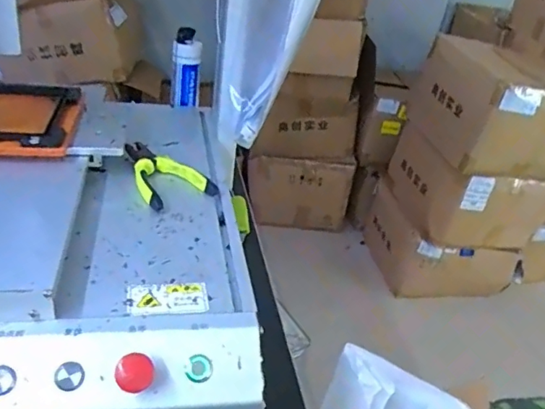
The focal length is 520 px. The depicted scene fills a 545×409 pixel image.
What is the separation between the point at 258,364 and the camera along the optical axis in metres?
0.443

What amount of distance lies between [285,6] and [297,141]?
1.540 metres

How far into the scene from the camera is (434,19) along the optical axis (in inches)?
91.77

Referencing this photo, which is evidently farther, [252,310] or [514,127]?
[514,127]

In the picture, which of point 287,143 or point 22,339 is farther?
point 287,143

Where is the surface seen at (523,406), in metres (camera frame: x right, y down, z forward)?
(0.754, 0.605, 1.583)

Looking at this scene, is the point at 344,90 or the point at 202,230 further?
the point at 344,90

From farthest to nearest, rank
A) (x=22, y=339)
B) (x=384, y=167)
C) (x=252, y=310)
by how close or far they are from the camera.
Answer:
(x=384, y=167) → (x=252, y=310) → (x=22, y=339)

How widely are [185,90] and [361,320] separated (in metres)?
1.140

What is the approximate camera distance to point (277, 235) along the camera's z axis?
221.2 cm

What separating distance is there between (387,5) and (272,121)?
654 mm

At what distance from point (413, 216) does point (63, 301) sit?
165.8cm

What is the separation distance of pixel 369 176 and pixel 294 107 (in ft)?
1.470

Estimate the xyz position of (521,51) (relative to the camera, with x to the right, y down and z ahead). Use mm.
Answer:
(906, -558, 1883)

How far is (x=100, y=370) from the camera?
417 millimetres

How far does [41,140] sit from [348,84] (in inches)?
59.84

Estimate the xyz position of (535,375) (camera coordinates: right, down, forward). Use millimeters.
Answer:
(840, 543, 1677)

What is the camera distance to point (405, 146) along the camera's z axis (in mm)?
1956

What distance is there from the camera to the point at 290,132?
214.0cm

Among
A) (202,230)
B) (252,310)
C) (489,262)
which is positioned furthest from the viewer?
(489,262)

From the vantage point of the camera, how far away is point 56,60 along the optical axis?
72.37 inches

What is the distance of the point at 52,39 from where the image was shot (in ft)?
6.814

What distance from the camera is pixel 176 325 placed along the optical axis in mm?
445
